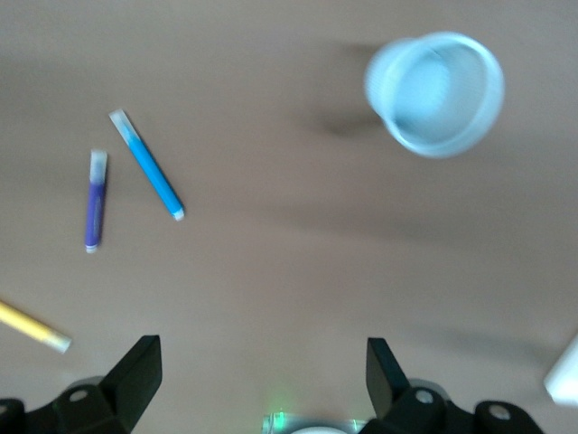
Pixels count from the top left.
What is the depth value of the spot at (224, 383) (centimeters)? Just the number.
56.9
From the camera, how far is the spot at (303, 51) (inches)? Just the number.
13.7
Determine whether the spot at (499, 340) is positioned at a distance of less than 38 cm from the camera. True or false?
False.
